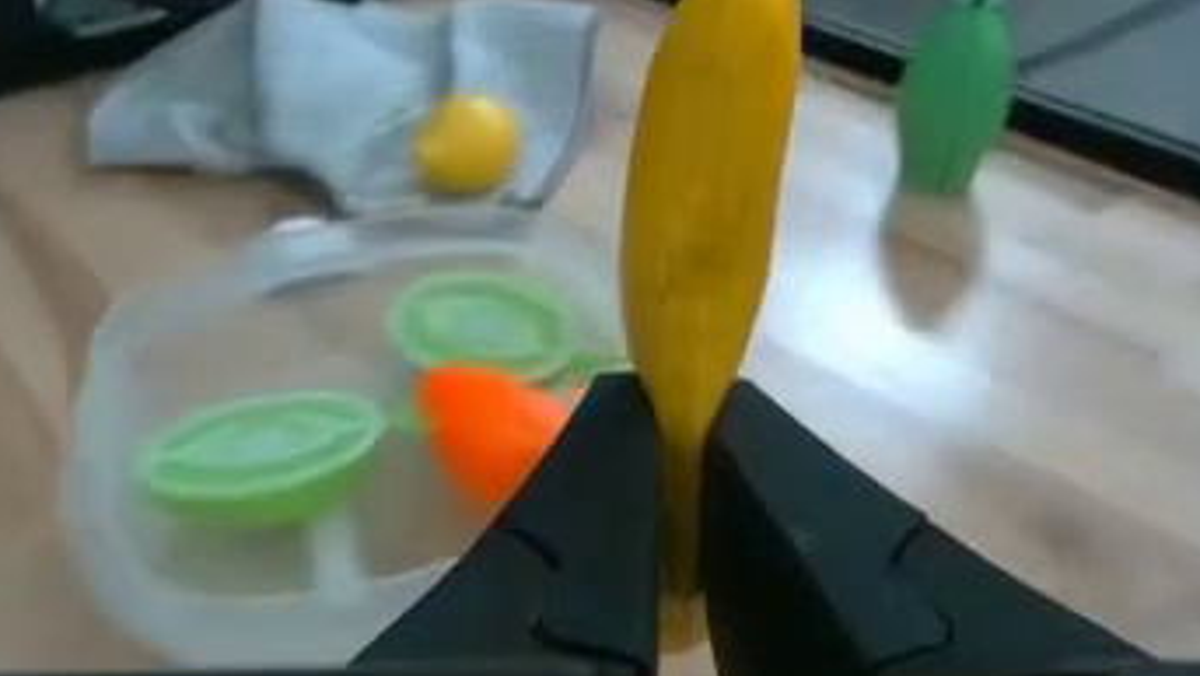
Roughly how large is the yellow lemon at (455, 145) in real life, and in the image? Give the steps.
Actual span: about 4.5 cm
Edge pixels: (418, 145), (519, 145)
Span in pixels = 519 - 418 = 101 px
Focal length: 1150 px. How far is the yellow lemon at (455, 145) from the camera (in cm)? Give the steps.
Depth = focal length * actual span / span in pixels = 1150 * 4.5 / 101 = 51.2 cm
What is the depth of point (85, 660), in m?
0.30
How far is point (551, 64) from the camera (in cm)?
60.2
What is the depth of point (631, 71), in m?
0.66
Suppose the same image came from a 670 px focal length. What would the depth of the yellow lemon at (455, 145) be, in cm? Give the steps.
Depth = focal length * actual span / span in pixels = 670 * 4.5 / 101 = 29.9 cm
